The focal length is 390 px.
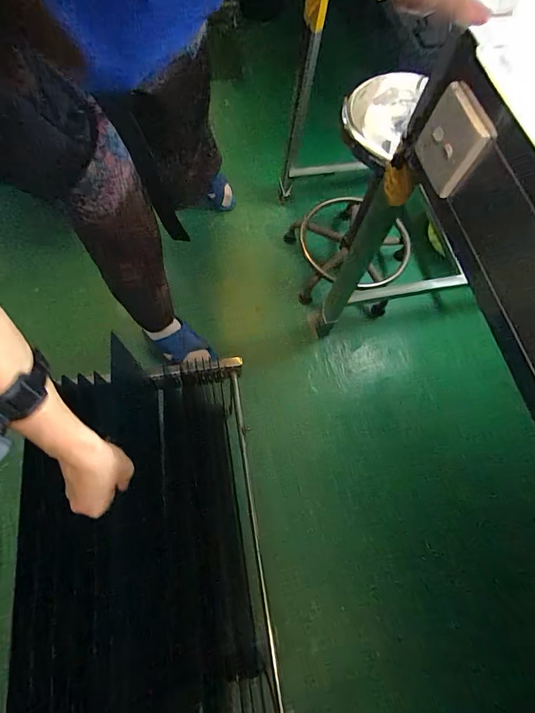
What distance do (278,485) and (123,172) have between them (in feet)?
2.64

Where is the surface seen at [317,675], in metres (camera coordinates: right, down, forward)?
(0.108, 0.688, 0.865)

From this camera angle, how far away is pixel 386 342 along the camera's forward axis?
1161 millimetres

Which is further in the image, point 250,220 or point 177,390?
point 250,220

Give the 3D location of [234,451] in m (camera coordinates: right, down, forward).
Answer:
(-0.072, 0.200, 0.825)

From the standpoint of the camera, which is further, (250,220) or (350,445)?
(250,220)

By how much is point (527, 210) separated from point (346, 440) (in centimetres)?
76.7

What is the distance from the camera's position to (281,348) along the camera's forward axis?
116.6cm

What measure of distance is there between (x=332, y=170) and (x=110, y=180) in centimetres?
80.0

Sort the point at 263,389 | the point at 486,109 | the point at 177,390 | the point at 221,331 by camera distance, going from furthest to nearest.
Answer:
the point at 221,331
the point at 263,389
the point at 177,390
the point at 486,109

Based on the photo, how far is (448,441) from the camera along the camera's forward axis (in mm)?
1048

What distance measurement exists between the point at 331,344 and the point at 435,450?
0.39 meters

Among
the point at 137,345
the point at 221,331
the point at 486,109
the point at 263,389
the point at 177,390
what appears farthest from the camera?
the point at 221,331

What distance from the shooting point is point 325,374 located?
3.630 ft

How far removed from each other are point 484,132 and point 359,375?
76.8 centimetres

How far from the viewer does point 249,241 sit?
49.96 inches

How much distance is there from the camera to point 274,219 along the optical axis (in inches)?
49.96

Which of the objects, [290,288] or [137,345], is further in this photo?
[290,288]

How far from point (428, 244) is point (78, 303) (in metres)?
1.09

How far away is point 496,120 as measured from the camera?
400 millimetres

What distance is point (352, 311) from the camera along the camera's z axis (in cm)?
118.8

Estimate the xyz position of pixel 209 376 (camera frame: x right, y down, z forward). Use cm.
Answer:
(-13.3, 4.4, 87.6)

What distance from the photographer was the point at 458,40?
42.8 cm
